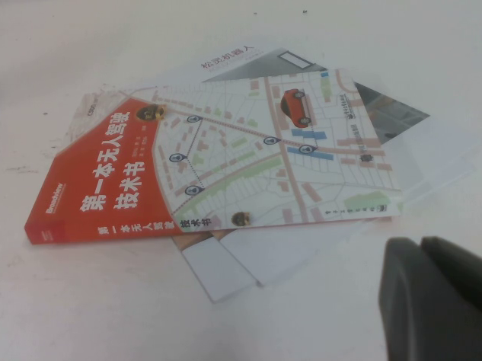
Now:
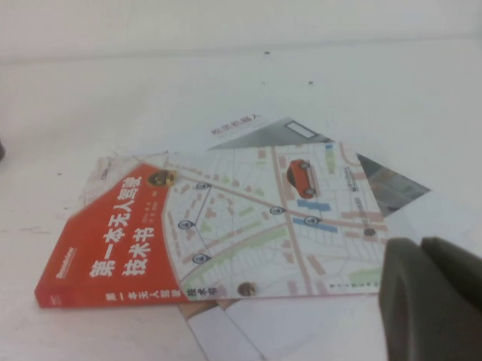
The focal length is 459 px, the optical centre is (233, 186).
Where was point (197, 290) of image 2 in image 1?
[191, 221]
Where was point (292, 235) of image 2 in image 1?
[286, 164]
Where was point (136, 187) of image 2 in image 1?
[125, 122]
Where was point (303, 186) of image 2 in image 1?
[298, 115]
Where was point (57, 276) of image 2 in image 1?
[47, 211]
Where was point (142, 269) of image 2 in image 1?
[134, 202]
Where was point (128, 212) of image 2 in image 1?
[117, 147]
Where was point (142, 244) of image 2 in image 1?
[133, 178]
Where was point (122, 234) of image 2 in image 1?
[112, 169]
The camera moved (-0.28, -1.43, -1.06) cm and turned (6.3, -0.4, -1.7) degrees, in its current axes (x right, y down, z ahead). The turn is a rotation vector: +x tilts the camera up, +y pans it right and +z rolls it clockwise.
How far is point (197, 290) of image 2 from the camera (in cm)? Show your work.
In image 1: (191, 221)
Lens distortion: small
Without the rotation = (191, 221) rotated by (-6.3, 0.4, 1.7) degrees = (192, 271)
Shift in y = 271 - 290 = -19 px
Pixels from centre = 271 - 186 = 85 px
Depth = (focal length * move down - pixels from centre * move ahead) / shift = (459 * (-1.43) - 85 * (-1.06)) / (-19) = (-656.37 - (-90.1)) / (-19) = -566.27 / (-19) = 29.8 cm
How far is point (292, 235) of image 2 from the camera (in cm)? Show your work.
In image 1: (286, 164)
Lens distortion: small
Without the rotation = (286, 164) rotated by (-6.3, 0.4, 1.7) degrees = (289, 216)
Shift in y = 216 - 235 = -19 px
Pixels from centre = 216 - 186 = 30 px
Depth = (focal length * move down - pixels from centre * move ahead) / shift = (459 * (-1.43) - 30 * (-1.06)) / (-19) = (-656.37 - (-31.8)) / (-19) = -624.57 / (-19) = 32.9 cm
